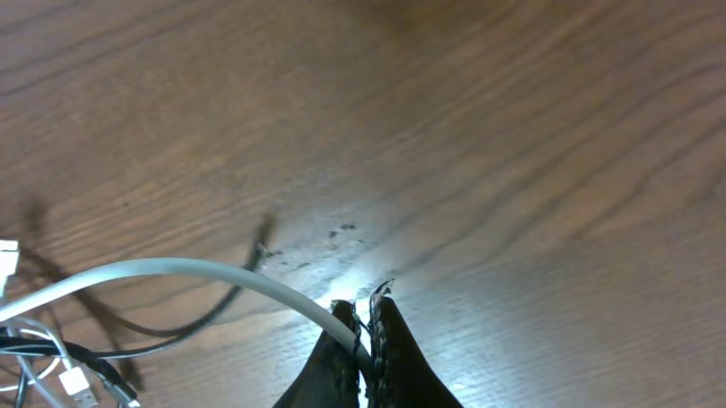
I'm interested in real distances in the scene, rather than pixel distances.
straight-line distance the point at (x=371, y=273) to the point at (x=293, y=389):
16.7 cm
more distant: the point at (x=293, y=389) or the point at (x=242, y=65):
The point at (x=242, y=65)
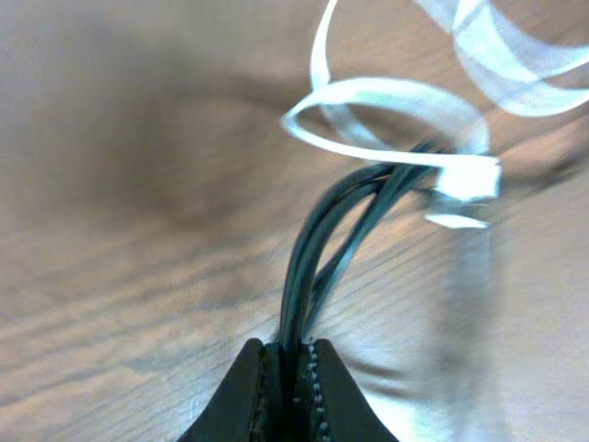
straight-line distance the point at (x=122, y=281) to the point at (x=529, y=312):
21.9 cm
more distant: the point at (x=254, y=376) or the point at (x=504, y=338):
The point at (x=504, y=338)
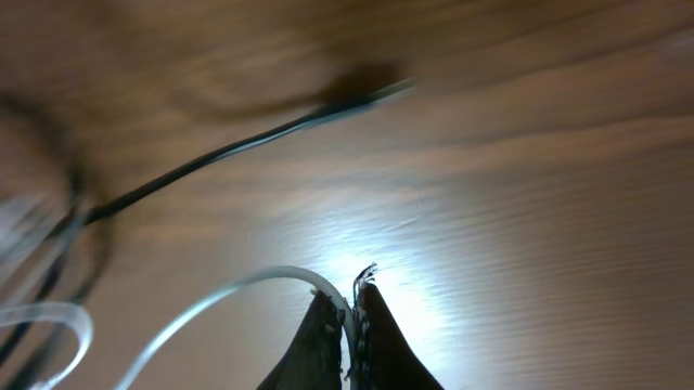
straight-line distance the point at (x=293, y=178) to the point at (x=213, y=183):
4.5 cm
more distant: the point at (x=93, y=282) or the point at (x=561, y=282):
The point at (x=93, y=282)
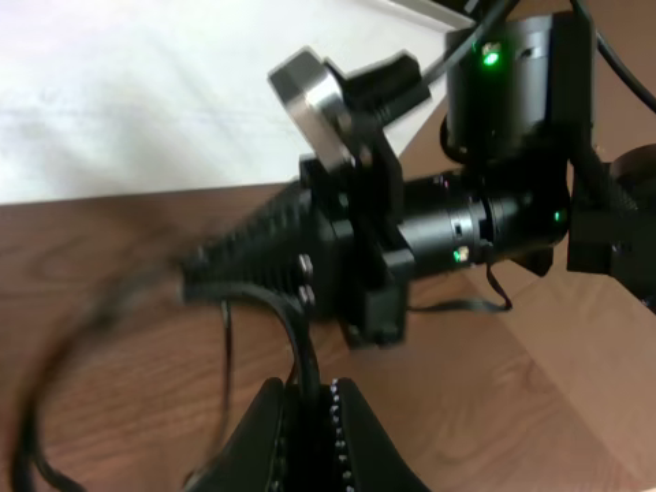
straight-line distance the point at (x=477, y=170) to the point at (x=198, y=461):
41.3 cm
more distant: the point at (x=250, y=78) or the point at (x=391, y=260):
The point at (x=250, y=78)
